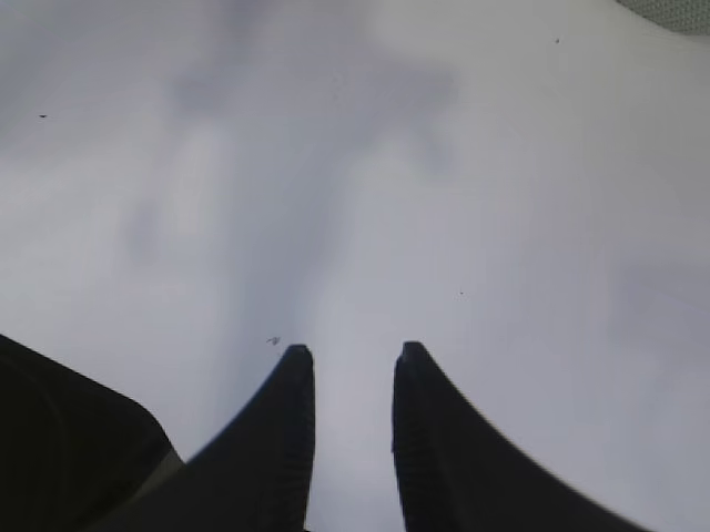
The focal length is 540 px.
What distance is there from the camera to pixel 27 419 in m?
0.471

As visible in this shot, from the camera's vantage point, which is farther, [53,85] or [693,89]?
[693,89]

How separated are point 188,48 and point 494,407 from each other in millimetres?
297

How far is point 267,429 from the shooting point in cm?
8.3

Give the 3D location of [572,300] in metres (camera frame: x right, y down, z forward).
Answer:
(0.140, 0.036, 0.356)

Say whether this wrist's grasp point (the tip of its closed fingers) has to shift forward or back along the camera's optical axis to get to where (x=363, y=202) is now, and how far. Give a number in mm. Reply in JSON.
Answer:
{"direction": "forward", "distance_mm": 223}

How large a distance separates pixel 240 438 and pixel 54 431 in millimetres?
487

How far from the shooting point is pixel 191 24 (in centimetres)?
33.2

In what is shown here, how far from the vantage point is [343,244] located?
34.4cm

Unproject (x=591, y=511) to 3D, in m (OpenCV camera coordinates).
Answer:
(0.027, 0.030, 0.062)

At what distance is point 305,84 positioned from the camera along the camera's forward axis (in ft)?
1.111

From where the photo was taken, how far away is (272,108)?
33.8cm

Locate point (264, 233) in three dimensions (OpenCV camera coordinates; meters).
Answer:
(-0.058, -0.008, 0.341)

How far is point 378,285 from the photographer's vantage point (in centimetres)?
34.7

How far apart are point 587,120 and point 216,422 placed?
304 mm

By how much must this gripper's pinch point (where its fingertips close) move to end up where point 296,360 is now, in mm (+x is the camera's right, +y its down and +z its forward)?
(-11, -2, -13)

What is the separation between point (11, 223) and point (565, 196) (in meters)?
0.343

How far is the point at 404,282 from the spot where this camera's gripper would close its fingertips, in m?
0.229

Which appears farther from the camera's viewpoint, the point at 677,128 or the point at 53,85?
the point at 677,128

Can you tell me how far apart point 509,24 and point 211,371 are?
0.288m

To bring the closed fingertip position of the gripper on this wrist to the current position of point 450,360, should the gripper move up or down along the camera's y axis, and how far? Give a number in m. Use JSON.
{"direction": "down", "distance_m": 0.049}

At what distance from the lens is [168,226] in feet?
1.104

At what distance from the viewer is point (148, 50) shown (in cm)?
33.1

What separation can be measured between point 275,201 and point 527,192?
16.1 centimetres
